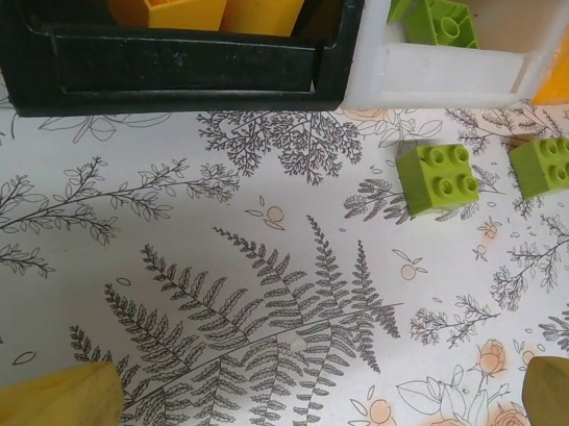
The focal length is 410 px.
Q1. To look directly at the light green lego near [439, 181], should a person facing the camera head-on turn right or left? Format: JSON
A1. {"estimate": "left"}

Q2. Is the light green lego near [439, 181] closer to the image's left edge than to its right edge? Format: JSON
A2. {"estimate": "no"}

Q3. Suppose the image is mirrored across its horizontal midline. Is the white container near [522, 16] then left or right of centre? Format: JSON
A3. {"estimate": "right"}

